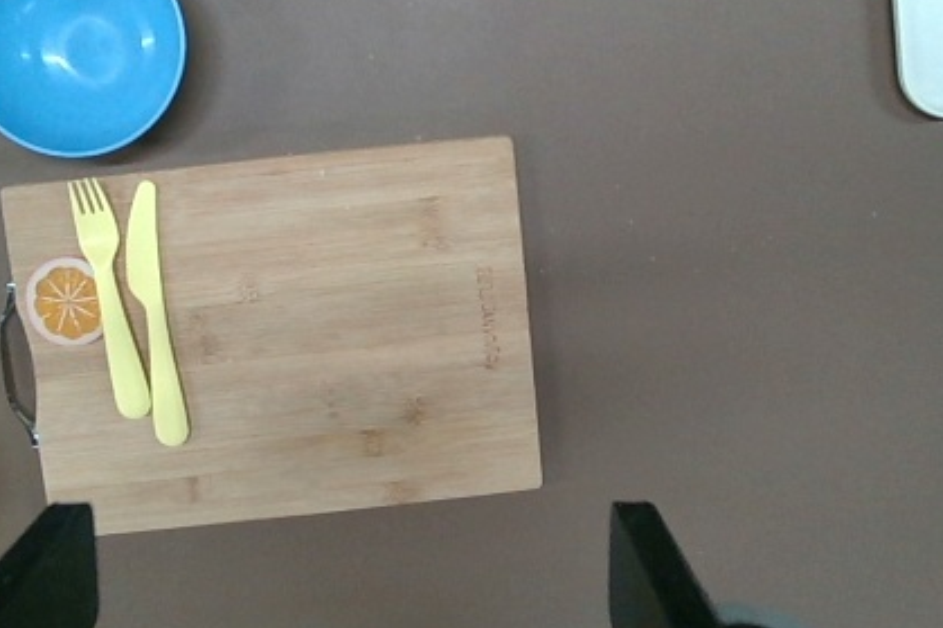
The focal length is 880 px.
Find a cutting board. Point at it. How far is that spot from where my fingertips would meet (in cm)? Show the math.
Where the fingertips would meet: at (355, 521), depth ≈ 16.4 cm
Cutting board: at (280, 329), depth ≈ 56.4 cm
Forward = object depth - fingertip depth = 56.4 - 16.4 = 40.0 cm
Right of the fingertips ≈ -7.3 cm
Down from the fingertips ≈ 2.7 cm
Total distance = √(forward² + right² + down²) = √(40.0² + (-7.3)² + 2.7²) = 40.8 cm
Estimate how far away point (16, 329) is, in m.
0.572
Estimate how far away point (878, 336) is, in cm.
59.3
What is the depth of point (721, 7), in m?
0.569
